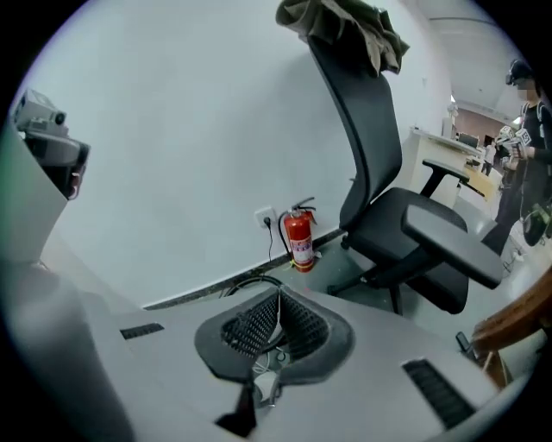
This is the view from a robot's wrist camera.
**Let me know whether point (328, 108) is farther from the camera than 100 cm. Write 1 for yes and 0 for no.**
0

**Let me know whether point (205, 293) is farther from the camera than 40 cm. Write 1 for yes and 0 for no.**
1

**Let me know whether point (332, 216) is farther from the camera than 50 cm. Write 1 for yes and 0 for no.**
1

